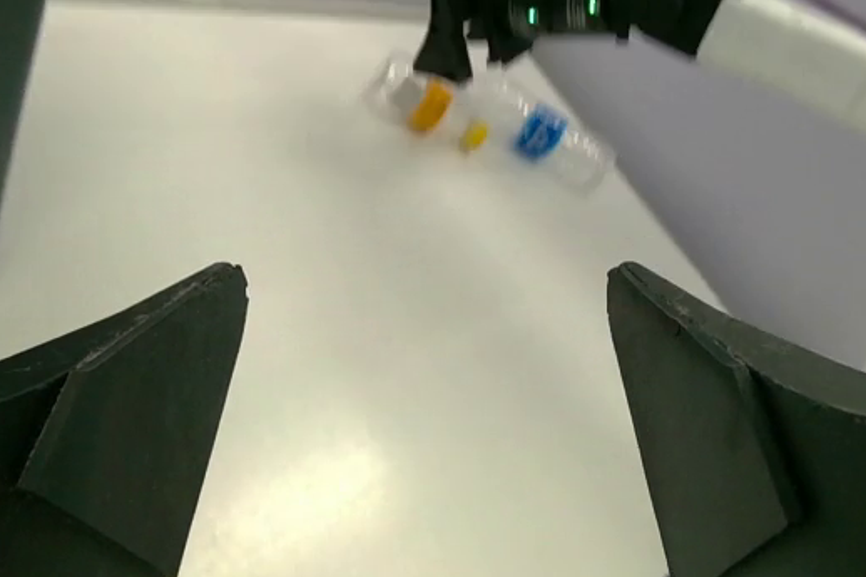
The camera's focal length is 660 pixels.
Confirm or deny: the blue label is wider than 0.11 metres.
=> no
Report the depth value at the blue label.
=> about 0.810 metres
